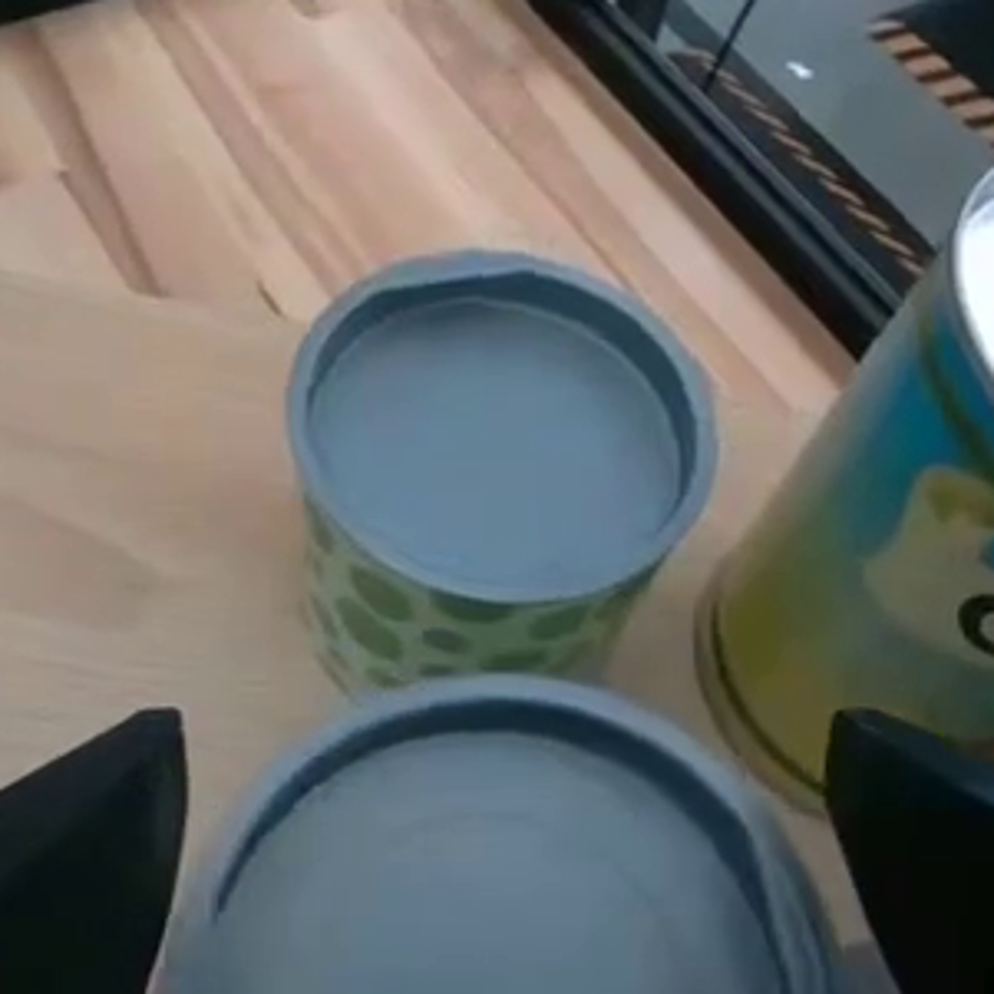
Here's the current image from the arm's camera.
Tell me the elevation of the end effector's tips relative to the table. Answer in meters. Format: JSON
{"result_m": 0.09}
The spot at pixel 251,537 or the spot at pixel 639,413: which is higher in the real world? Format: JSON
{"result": "spot at pixel 639,413"}
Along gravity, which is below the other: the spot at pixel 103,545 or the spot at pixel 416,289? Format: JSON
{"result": "spot at pixel 103,545"}
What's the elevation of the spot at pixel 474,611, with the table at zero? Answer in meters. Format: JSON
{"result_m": 0.05}
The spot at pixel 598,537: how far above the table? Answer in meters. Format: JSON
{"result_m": 0.05}
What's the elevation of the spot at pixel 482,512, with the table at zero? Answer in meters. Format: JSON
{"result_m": 0.05}
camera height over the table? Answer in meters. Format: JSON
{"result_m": 0.19}
